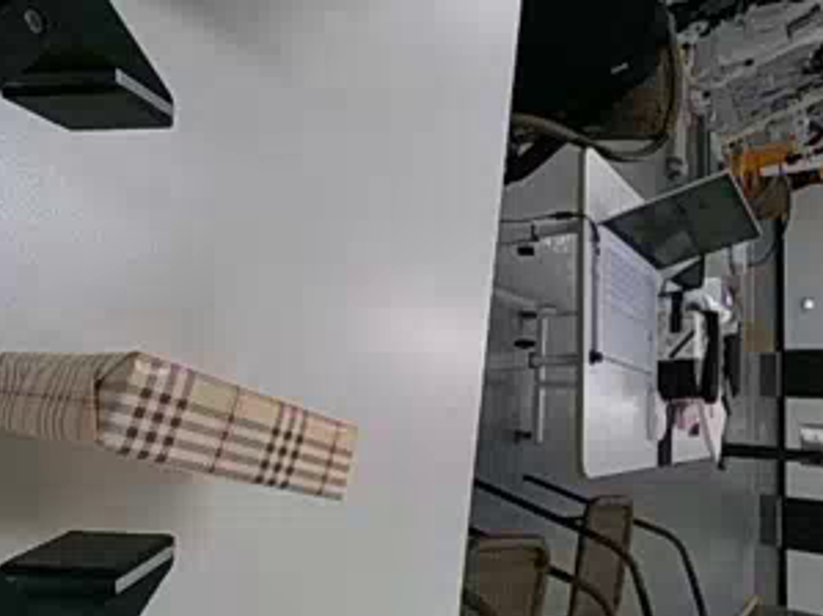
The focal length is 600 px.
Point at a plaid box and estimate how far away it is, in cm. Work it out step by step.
Position in the image: (122, 402)
Opposite edges: (159, 461), (180, 367)
Apparent span = sqrt((180 - 159)^2 + (461 - 367)^2) = 96 px
True span ≈ 2.9 cm
Distance from the camera = focal length * true span / apparent span = 600 * 2.9 / 96 = 18.1 cm
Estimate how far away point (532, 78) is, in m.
1.354
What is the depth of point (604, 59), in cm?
126.1
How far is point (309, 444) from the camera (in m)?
0.233
